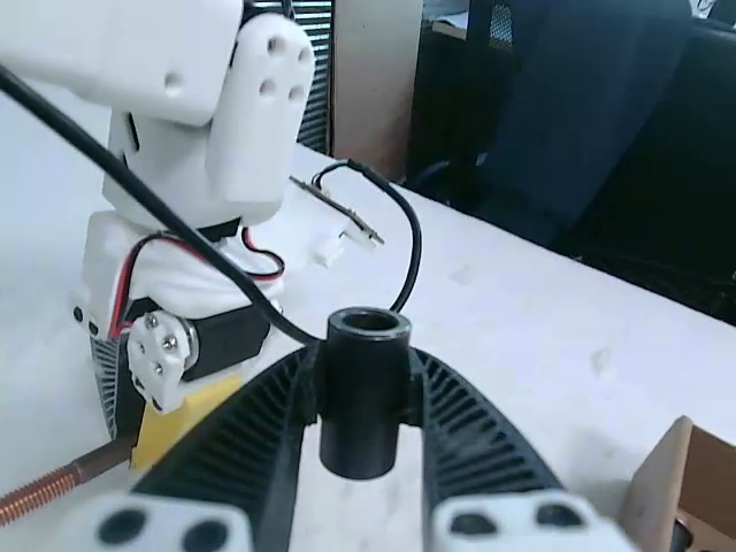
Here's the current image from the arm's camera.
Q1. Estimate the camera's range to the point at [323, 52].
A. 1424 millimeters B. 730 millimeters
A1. A.

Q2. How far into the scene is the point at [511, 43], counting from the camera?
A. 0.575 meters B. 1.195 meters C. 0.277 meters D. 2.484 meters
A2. A.

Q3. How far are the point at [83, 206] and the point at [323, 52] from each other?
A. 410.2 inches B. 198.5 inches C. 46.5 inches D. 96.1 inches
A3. C.

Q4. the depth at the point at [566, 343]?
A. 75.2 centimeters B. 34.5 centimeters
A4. B.

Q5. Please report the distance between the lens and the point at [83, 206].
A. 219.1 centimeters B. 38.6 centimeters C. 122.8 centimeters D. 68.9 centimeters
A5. B.

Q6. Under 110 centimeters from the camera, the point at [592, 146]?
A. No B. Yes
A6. B.

